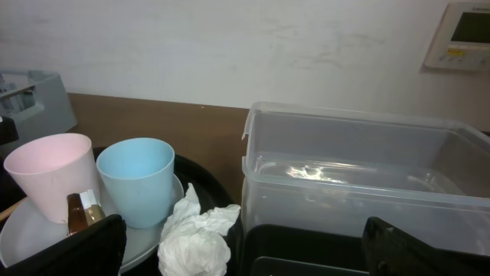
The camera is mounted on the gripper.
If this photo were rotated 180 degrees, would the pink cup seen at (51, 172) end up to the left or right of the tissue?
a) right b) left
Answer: a
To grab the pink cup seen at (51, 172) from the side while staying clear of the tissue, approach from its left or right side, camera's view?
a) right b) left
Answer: b
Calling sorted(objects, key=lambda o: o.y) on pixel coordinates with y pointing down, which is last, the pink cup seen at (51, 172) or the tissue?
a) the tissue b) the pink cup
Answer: a
